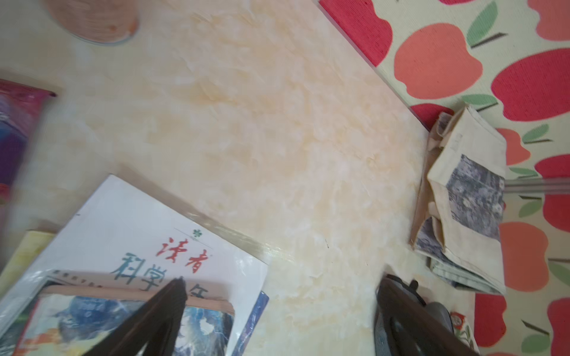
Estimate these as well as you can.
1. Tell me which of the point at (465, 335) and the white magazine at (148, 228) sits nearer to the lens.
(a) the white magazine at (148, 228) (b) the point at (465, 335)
a
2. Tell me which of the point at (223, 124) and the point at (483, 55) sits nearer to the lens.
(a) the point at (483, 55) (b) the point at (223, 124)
b
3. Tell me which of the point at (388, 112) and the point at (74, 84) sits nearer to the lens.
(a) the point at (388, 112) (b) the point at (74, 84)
b
